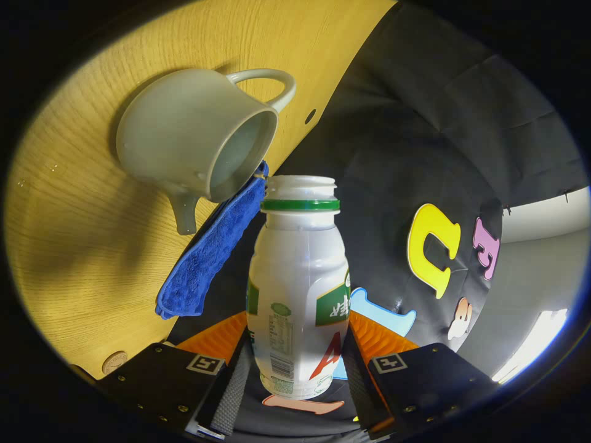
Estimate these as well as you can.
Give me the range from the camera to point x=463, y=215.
618 millimetres.

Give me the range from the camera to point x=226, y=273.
459 millimetres.

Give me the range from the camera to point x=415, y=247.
533 millimetres.

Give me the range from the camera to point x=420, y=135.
550 millimetres.

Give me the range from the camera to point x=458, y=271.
565 millimetres.

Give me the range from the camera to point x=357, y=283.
473 millimetres.

